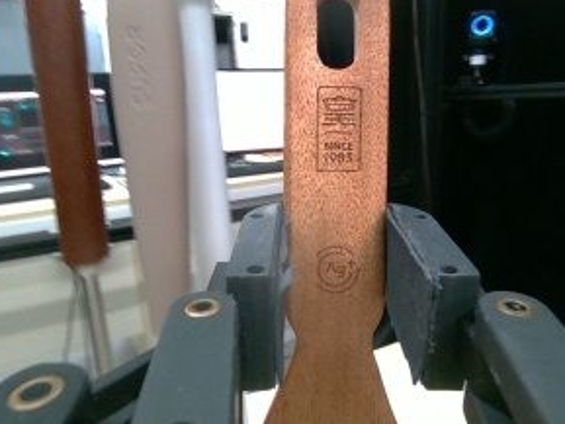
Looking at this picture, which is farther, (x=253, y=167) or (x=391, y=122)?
(x=253, y=167)

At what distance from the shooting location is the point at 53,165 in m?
0.15

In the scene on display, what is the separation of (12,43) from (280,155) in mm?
2940

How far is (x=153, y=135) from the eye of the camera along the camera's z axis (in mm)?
136

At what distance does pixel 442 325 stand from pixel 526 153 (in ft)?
4.52

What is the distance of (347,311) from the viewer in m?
0.10

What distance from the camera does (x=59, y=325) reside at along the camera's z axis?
1344 millimetres

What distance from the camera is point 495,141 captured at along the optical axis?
1.33 metres

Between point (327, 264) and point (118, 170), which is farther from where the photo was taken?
point (118, 170)

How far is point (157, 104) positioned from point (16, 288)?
1389mm

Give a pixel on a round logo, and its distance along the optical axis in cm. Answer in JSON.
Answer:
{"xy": [337, 268], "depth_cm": 9.5}

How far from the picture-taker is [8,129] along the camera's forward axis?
58.49 inches

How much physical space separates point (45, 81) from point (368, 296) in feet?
0.41

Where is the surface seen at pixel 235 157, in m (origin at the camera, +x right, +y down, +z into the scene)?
(-0.202, -0.238, 1.860)

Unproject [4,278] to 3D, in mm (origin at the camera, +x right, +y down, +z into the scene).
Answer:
(-809, 194, 1257)

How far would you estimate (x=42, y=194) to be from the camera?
1442mm

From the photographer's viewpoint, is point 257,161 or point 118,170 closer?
point 118,170

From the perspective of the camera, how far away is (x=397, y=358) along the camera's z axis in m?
0.60
